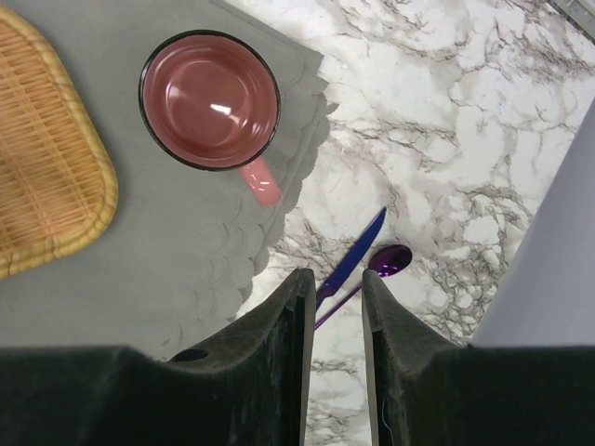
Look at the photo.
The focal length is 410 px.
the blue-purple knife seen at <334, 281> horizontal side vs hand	Left
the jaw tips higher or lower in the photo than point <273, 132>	Lower
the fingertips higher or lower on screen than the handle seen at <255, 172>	Lower
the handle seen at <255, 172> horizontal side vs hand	Left
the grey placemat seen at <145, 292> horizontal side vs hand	Left
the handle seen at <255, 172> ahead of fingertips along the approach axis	132mm
